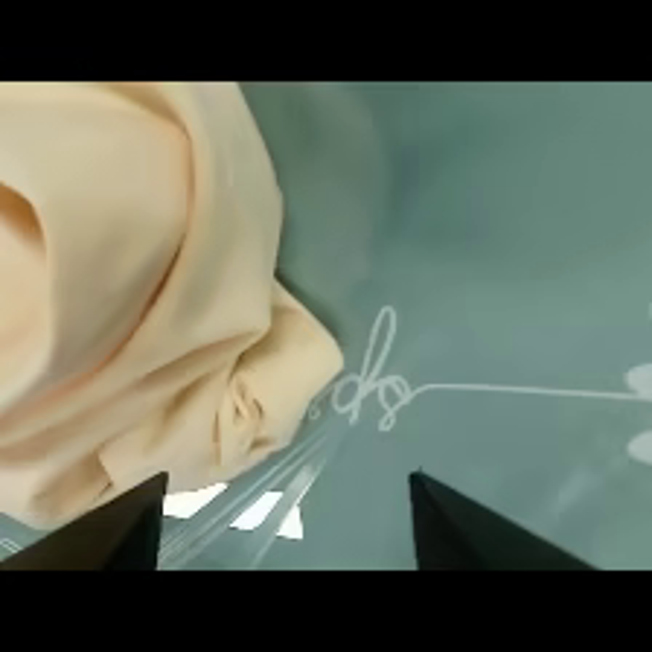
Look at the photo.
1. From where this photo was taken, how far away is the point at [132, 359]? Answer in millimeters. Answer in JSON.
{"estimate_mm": 197}
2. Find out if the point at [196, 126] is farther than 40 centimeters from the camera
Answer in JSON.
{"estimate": false}
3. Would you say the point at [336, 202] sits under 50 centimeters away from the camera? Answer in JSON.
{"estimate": true}
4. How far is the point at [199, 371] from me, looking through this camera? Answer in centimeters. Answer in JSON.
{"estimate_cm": 21.2}
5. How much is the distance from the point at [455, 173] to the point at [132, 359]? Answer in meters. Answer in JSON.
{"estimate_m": 0.109}
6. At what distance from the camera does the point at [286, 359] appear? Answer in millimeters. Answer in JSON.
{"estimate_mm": 221}
